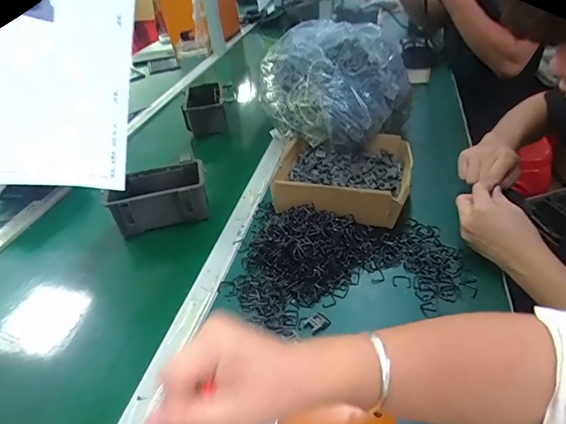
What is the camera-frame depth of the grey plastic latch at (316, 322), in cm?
53.0
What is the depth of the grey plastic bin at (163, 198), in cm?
74.1
